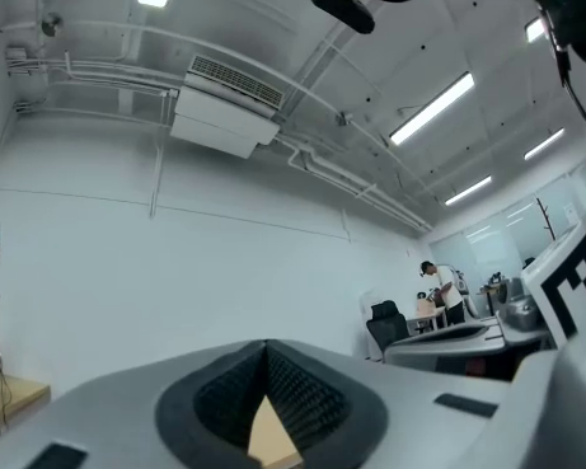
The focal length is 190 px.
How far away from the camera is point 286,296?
60.76 inches

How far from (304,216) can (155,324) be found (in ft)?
5.70

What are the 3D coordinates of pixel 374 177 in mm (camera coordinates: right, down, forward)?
(1386, -971, 3169)

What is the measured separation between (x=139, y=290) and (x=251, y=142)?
4.873 feet

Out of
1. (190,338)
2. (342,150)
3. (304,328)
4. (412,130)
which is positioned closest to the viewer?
(190,338)

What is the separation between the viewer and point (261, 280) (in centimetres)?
146.5

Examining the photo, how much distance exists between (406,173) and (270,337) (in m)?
3.58

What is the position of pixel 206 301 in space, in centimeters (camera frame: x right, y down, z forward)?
(-56.1, 44.3, 112.7)

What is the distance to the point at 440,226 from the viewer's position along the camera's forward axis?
14.405ft

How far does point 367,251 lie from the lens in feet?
8.96

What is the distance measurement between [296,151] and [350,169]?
118.7cm

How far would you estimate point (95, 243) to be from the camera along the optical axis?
814mm

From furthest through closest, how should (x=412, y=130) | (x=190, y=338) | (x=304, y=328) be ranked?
1. (x=412, y=130)
2. (x=304, y=328)
3. (x=190, y=338)

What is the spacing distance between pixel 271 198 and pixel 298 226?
0.40 meters

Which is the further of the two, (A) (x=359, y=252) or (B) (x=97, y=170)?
(A) (x=359, y=252)

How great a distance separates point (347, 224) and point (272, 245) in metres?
1.37

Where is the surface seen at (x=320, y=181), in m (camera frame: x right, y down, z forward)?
(0.410, -0.771, 2.764)

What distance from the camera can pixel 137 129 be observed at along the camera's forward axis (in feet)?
4.26

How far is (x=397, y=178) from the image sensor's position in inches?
135.54

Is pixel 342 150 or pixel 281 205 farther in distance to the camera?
pixel 342 150

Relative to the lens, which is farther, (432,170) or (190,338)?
(432,170)

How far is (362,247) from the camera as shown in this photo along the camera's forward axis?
8.807 ft

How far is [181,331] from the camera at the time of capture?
945mm
